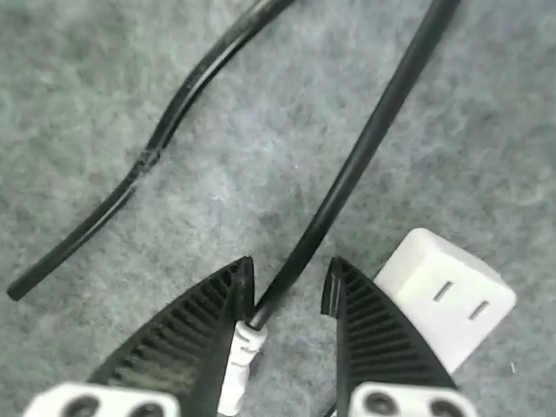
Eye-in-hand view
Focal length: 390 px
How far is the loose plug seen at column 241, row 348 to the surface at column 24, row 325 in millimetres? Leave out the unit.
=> 79
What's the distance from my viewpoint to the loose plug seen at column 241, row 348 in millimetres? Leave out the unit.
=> 126
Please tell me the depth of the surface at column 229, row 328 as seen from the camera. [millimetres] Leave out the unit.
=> 104
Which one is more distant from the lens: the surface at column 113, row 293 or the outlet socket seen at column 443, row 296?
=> surface at column 113, row 293
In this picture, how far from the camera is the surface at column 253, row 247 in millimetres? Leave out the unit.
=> 125
